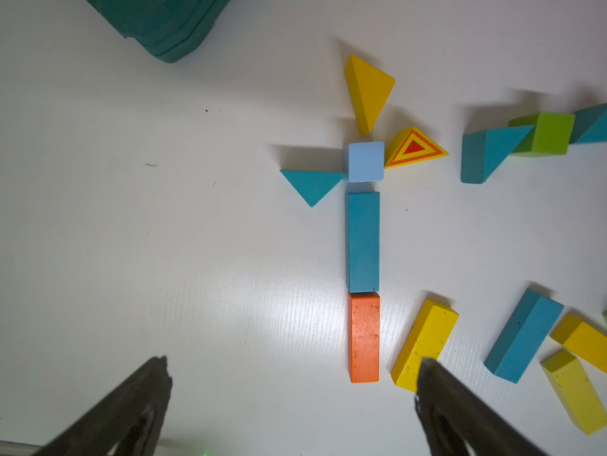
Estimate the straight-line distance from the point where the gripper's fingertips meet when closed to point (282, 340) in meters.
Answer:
0.188

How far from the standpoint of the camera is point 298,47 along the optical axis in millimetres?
223

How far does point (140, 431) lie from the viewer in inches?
3.14

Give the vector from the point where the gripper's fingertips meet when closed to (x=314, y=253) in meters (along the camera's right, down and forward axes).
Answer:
(0.015, -0.026, 0.161)

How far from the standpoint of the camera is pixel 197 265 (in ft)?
0.831

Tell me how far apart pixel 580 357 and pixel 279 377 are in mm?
329

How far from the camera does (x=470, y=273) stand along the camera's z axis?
0.266 meters

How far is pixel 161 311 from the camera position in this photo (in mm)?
261

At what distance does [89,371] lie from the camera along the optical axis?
270mm

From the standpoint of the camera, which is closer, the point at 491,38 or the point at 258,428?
the point at 491,38

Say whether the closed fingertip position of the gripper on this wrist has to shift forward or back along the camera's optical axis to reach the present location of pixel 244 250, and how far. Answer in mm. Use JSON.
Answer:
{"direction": "forward", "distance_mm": 158}

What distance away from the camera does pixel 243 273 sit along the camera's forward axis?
25.7cm

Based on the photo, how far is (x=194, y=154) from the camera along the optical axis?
0.770 feet

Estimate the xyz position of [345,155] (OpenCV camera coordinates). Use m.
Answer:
(0.036, -0.059, 0.223)

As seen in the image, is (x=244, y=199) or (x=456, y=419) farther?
(x=244, y=199)

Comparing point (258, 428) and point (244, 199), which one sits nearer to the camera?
point (244, 199)

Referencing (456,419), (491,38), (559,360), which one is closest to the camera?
(456,419)

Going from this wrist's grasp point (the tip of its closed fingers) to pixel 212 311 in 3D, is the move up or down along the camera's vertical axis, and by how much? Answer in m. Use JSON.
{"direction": "down", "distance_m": 0.032}

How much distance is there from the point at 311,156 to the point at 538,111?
210 millimetres

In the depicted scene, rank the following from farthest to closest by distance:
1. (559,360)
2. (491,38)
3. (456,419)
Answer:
(559,360)
(491,38)
(456,419)

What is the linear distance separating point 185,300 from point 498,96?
350 millimetres

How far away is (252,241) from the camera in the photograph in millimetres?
252

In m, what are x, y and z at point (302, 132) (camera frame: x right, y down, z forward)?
(-0.001, -0.082, 0.235)

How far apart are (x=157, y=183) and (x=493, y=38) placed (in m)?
0.327

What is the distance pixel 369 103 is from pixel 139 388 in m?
0.218

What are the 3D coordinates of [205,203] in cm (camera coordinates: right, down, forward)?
(-9.6, -2.2, 24.3)

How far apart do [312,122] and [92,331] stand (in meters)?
0.304
